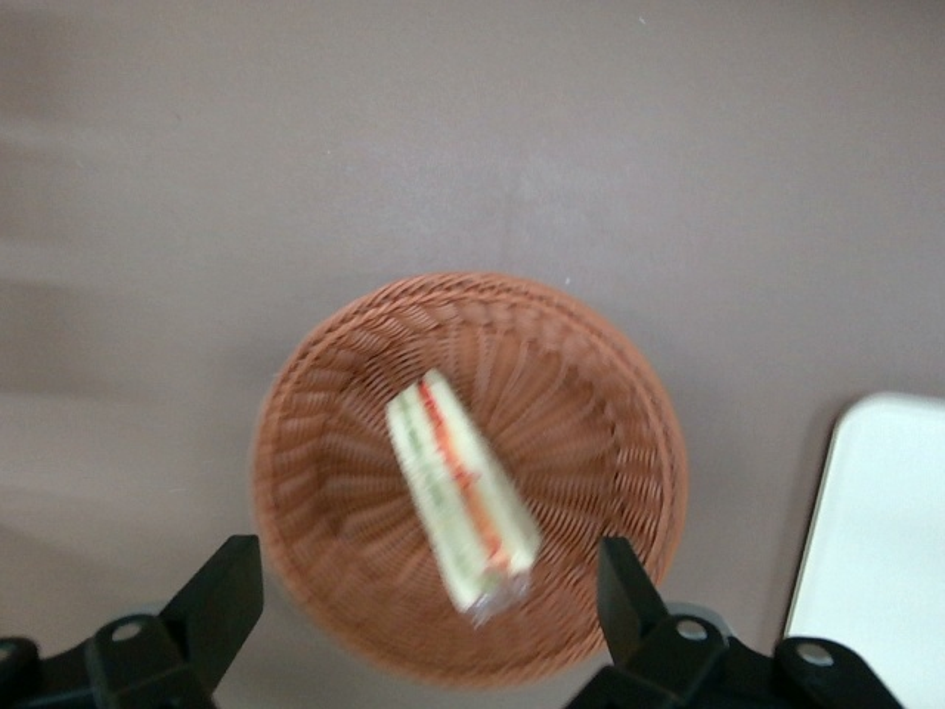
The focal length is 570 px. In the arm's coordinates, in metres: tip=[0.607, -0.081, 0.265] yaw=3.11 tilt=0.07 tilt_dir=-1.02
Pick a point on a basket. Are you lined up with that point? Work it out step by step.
Basket: at (591, 458)
Going straight down, the gripper lands at: (472, 398)
Gap right in the picture ≈ 0.086 m
Gap up in the picture ≈ -0.046 m
Picture right, in the arm's axes = (cos(yaw), sin(yaw)) = (cos(3.11), sin(3.11)) = (-1.000, 0.032)
Picture up, in the arm's axes = (-sin(yaw), cos(yaw)) = (-0.032, -1.000)
Move = gap right × picture right + gap up × picture up = 0.086 × (-1.000, 0.032) + (-0.046) × (-0.032, -1.000) = (-0.085, 0.049) m
New position = tip + move = (0.607, -0.081) + (-0.085, 0.049) = (0.522, -0.032) m
Distance to move = √((-0.085)² + 0.049²) = 0.098 m
Lined up (within 0.02 m)? 0.098 ≥ 0.02, so no
